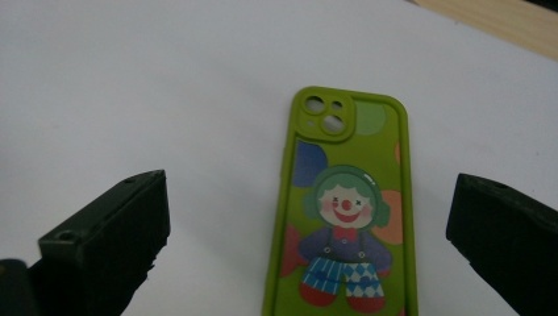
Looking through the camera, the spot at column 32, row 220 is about 16 cm away.
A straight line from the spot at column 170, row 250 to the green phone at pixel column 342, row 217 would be 10 cm long.
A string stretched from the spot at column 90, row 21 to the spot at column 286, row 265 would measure 24 cm.
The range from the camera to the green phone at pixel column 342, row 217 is 16 cm.
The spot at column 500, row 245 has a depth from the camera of 7 cm.
